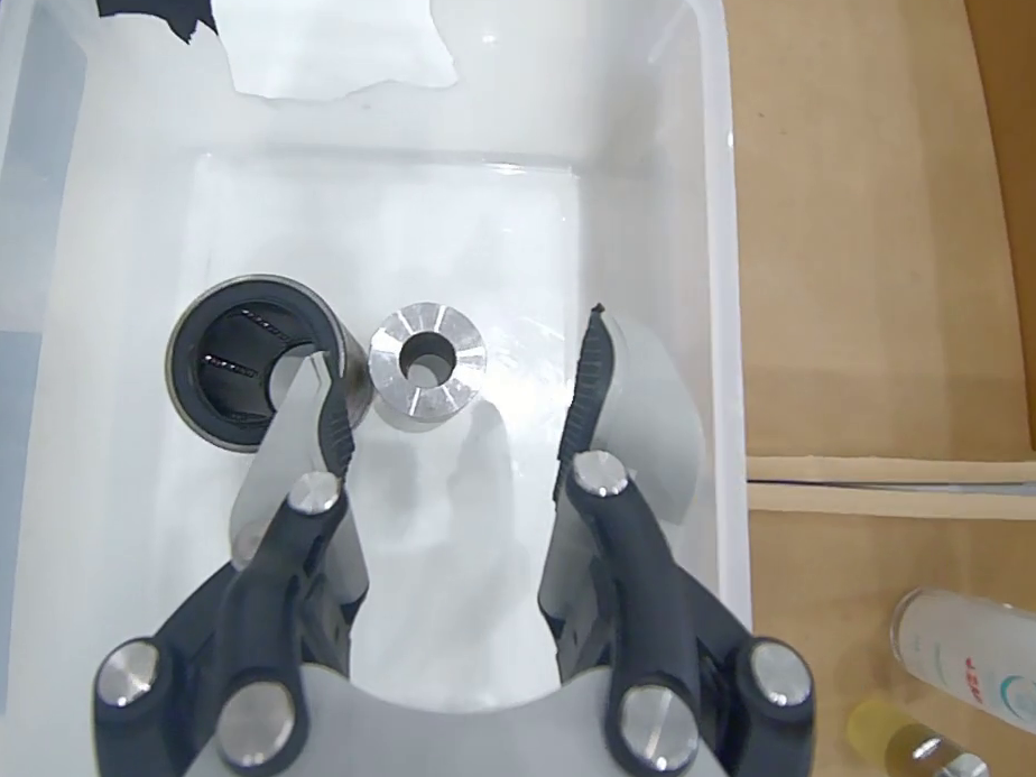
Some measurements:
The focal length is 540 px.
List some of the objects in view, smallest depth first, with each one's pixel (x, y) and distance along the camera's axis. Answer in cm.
- silver metal cylinder: [234, 354], 17.6 cm
- silver metal cylinder: [427, 361], 18.5 cm

